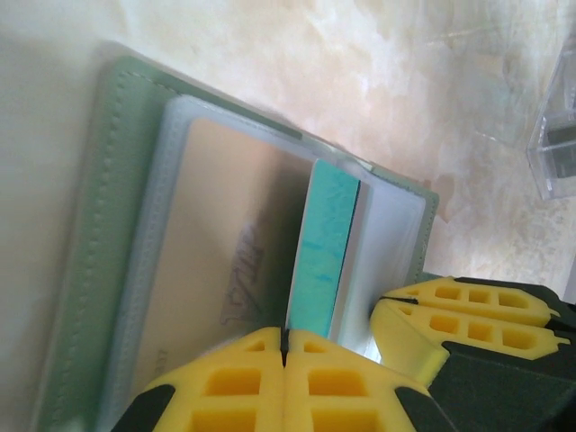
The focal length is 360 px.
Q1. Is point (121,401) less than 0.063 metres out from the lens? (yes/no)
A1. no

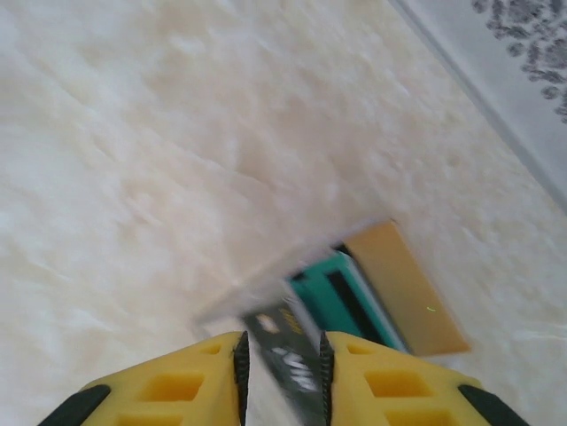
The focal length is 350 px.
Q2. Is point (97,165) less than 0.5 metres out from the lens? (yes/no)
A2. yes

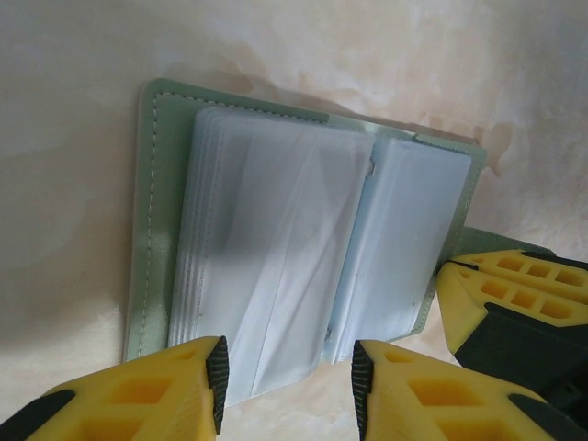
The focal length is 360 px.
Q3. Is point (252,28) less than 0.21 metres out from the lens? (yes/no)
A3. yes

